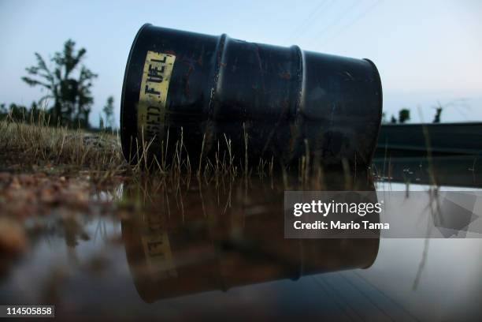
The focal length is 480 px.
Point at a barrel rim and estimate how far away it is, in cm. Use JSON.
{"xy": [129, 110], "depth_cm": 155.9}
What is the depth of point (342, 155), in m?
1.689
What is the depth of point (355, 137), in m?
1.683
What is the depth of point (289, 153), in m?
1.647
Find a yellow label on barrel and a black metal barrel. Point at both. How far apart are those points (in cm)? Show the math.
Yellow label on barrel: at (153, 95), depth ≈ 154.7 cm
Black metal barrel: at (246, 100), depth ≈ 158.1 cm
Offset in the image plane ≈ 29.8 cm
Depth offset = 158.1 - 154.7 = 3.4 cm
Total distance = sqrt(offset in the image plane^2 + depth offset^2) = sqrt(29.8^2 + 3.4^2) = 30.0 cm
